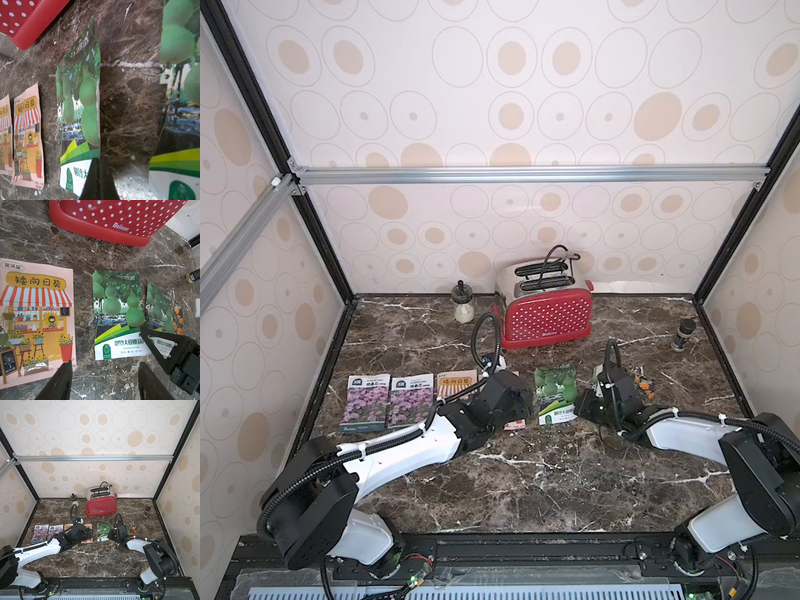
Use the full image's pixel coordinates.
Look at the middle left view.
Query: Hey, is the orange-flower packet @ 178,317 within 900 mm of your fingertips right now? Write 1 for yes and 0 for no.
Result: 1
